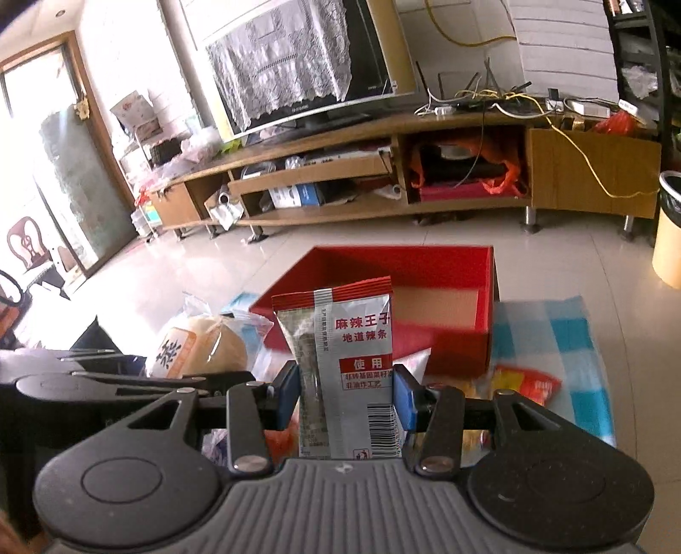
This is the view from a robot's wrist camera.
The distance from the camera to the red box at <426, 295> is 45 cm.
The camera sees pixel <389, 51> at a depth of 80 cm.
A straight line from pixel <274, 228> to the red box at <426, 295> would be 111 cm long.
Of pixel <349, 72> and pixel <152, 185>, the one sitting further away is pixel <152, 185>.
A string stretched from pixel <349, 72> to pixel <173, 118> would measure 126 cm.
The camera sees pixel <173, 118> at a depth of 150 cm.
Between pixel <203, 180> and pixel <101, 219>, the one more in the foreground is pixel <203, 180>.
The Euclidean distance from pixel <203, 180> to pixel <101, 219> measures 164 cm.
